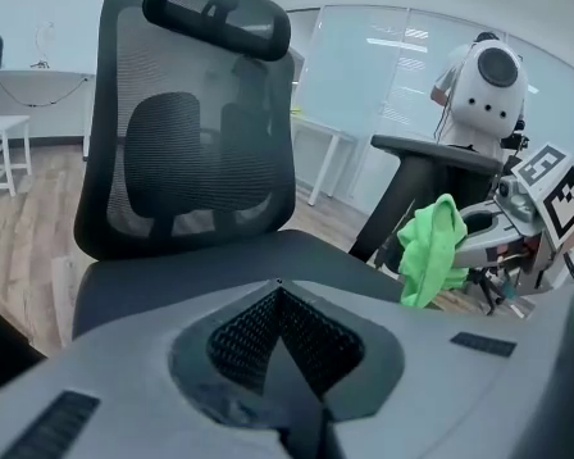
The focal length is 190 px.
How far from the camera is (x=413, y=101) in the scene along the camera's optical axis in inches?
67.46

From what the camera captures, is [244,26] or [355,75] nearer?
[244,26]

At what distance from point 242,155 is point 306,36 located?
3.429 metres

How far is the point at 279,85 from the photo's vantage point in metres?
0.430

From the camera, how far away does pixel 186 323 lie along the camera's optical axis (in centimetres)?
6.8

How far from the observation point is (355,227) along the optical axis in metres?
1.855

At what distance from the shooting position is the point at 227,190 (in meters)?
0.396

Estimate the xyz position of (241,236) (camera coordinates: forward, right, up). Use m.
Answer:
(0.467, -0.110, -0.019)

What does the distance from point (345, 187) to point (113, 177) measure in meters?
2.481

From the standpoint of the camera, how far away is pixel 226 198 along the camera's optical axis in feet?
1.313

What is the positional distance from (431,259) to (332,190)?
2.415 m

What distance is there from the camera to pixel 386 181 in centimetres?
214.6

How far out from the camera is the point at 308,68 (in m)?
2.239

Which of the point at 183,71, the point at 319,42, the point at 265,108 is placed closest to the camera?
the point at 183,71

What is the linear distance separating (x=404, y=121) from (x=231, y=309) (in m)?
2.587

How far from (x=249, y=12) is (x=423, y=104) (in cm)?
235.2

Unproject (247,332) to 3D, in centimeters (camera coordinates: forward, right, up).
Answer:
(8.6, -1.7, -4.8)

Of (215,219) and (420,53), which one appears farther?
(420,53)

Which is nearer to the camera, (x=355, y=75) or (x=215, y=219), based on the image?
(x=215, y=219)

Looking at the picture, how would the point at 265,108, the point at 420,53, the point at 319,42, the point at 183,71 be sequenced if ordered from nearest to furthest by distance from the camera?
the point at 183,71
the point at 265,108
the point at 420,53
the point at 319,42

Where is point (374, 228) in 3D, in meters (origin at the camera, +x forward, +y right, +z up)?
(0.408, 0.192, -0.003)

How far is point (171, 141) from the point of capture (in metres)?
0.289

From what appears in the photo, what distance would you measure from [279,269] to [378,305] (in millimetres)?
289
